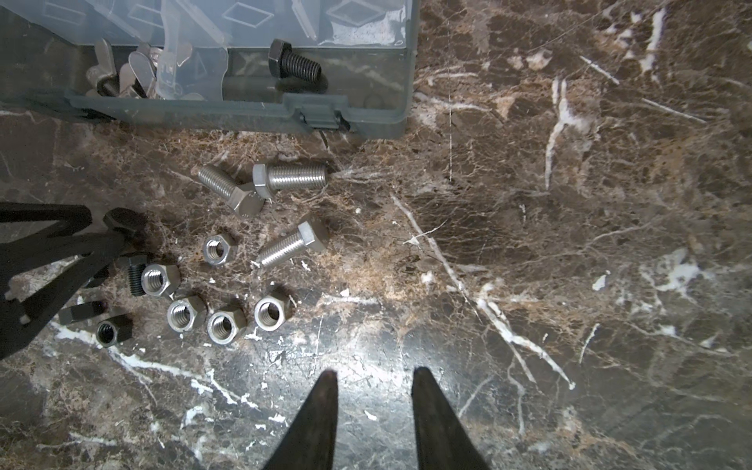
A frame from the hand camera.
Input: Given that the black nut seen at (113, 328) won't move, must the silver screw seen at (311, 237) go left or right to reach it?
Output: left
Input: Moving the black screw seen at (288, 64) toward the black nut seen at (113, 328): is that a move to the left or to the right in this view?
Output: left
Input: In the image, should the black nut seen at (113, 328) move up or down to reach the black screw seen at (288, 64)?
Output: up
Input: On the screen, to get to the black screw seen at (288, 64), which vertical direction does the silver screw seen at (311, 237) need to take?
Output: up
